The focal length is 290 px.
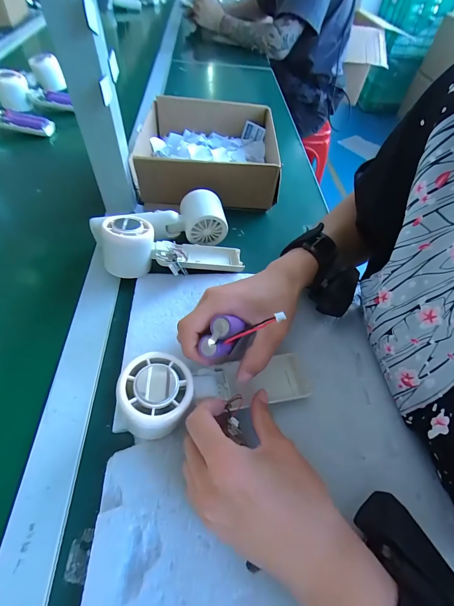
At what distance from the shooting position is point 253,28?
3.192 feet

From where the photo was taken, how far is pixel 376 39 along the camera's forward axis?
1.323 m

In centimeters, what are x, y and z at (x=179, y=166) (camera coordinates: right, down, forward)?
(-6.4, -18.2, 38.5)

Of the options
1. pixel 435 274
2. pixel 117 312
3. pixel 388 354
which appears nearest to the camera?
pixel 435 274

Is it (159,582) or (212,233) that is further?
(212,233)

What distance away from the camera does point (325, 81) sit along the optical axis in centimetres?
115.2

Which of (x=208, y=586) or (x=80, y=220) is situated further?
(x=80, y=220)

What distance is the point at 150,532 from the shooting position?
0.209 meters

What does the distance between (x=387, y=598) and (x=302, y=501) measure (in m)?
0.057

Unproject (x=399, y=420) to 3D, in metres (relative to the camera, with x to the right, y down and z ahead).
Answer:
(0.157, 0.107, 0.263)

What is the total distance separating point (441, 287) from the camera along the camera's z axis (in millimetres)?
223

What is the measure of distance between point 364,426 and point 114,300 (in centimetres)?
28.2

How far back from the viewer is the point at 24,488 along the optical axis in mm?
226

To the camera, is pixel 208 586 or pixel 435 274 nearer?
pixel 208 586

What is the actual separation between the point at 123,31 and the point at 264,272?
6.124 feet

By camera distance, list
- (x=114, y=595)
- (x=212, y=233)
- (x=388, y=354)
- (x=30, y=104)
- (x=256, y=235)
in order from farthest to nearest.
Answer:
1. (x=30, y=104)
2. (x=256, y=235)
3. (x=212, y=233)
4. (x=388, y=354)
5. (x=114, y=595)

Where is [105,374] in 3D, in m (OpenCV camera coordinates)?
(-0.120, 0.071, 0.284)

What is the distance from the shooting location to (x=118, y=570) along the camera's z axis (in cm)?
19.6

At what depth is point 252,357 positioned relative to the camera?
0.773 ft

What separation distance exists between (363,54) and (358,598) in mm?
1740

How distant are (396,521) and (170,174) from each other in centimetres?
42.7

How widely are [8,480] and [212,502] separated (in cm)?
54.0

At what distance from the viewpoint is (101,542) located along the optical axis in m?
0.203
